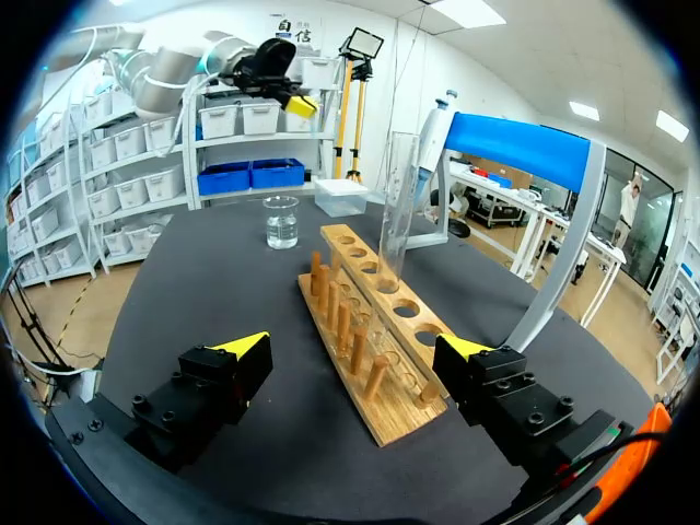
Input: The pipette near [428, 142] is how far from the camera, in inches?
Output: 12.1 inches.
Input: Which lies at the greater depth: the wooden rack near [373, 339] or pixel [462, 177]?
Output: Pixel [462, 177].
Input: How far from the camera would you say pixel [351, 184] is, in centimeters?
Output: 60.3 centimeters.
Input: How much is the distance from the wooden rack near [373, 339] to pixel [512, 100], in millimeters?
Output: 5056 millimeters.
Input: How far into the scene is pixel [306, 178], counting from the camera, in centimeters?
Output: 182.4 centimeters.
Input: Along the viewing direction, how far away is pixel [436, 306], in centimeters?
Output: 30.2 centimeters.
